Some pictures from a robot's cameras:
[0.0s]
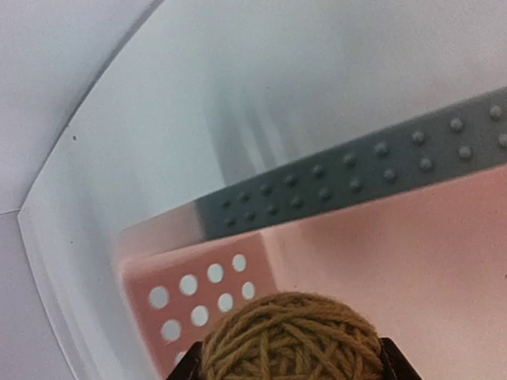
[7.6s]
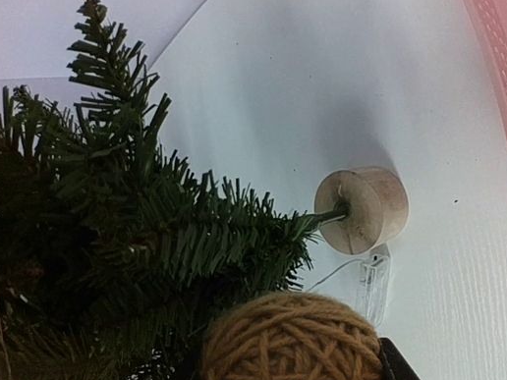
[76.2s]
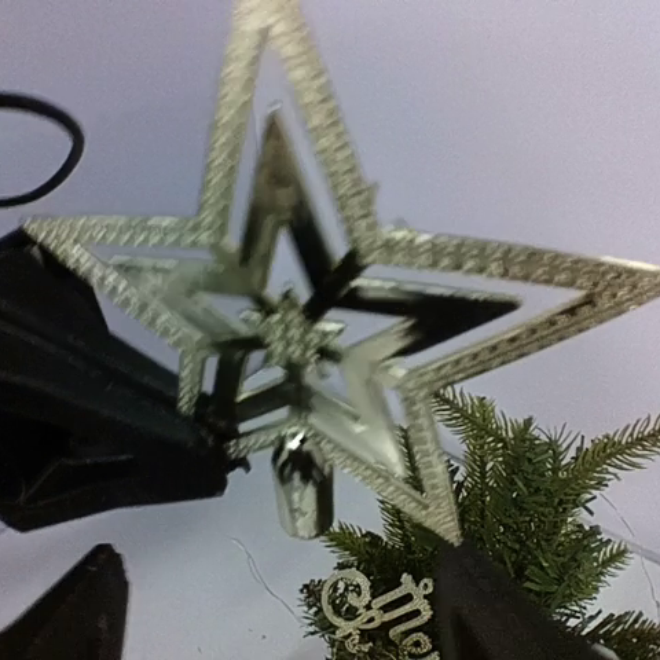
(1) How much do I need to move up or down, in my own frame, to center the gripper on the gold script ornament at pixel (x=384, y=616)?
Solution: In gripper coordinates, the vertical delta from the gripper's pointing axis to the gold script ornament at pixel (x=384, y=616) is 95 millimetres down.
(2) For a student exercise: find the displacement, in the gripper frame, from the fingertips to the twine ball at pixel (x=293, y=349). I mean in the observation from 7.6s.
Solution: Getting the fingertips onto the twine ball at pixel (x=293, y=349) requires moving 0 millimetres right, 23 millimetres up and 13 millimetres back.
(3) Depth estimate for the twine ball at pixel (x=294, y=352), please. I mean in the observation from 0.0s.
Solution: The z-distance from the camera to the twine ball at pixel (x=294, y=352) is 71 millimetres.
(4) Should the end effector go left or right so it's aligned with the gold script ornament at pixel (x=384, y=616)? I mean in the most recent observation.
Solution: Relative to the end effector, the gold script ornament at pixel (x=384, y=616) falls on the right.
